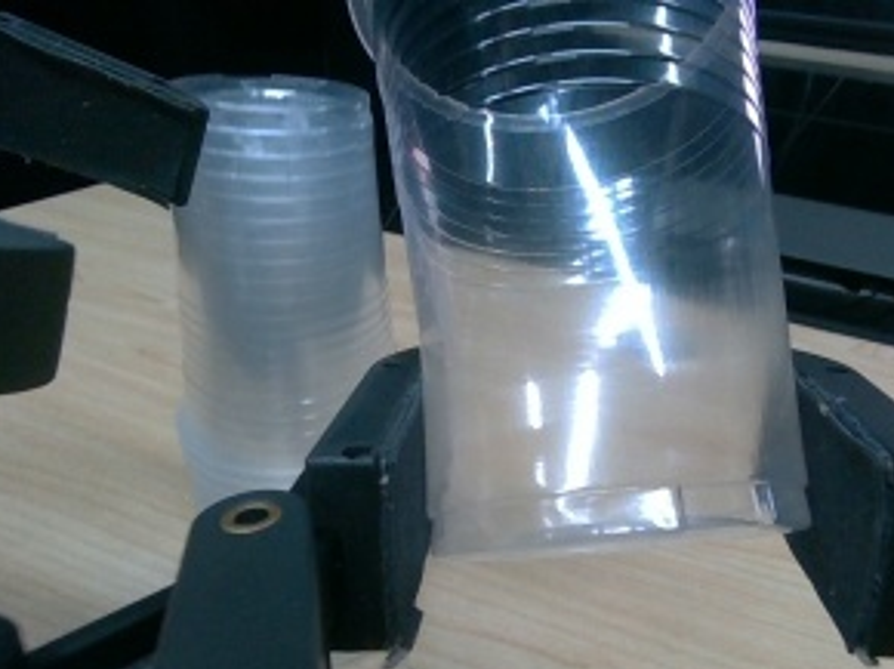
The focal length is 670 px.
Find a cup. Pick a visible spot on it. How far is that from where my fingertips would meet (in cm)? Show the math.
Where the fingertips would meet: pixel (591, 408), depth ~ 11.2 cm
Cup: pixel (596, 291), depth ~ 7.6 cm
Forward = object depth - fingertip depth = 7.6 - 11.2 = -3.6 cm
Right of the fingertips ~ -0.2 cm
Down from the fingertips ~ -1.5 cm
Total distance = sqrt(forward**2 + right**2 + down**2) = sqrt((-3.6)**2 + (-0.2)**2 + (-1.5)**2) = 3.9 cm
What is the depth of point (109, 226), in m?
0.554
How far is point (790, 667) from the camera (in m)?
0.252
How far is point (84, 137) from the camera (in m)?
0.136
